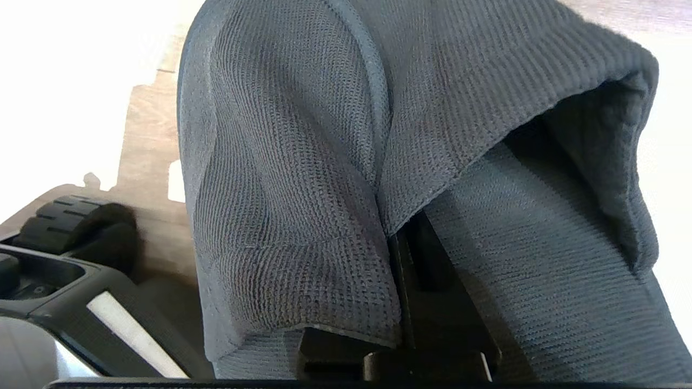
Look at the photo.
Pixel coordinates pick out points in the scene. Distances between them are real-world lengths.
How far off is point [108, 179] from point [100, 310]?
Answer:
Approximately 25.4 cm
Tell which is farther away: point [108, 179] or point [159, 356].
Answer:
Point [108, 179]
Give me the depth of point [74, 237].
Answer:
Approximately 36.6 cm
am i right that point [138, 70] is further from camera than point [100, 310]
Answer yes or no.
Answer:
Yes
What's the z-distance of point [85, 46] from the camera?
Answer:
Approximately 42.3 cm
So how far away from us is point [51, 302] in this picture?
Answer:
Approximately 25.7 cm
